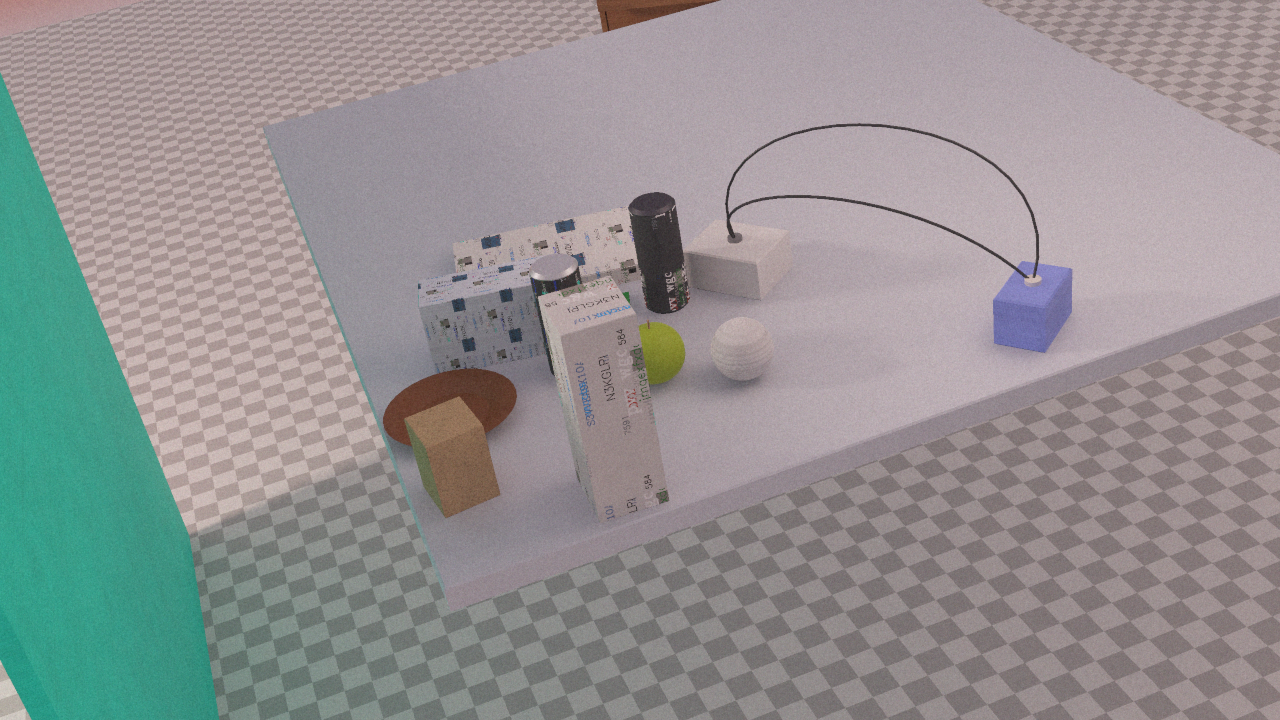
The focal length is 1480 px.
* **the point at (372, 322) distance from viewpoint:** 5.9 ft
* **closest between the point at (518, 235) and the point at (811, 342):** the point at (811, 342)
* **distance from camera to the ball @ (742, 348):** 5.0 ft
* **measured depth of the box @ (605, 397):** 4.4 ft
* **the point at (692, 346) depth (from camera):** 5.4 ft
* **Euclidean distance the box @ (605, 397) to the ball @ (742, 348):** 0.8 ft
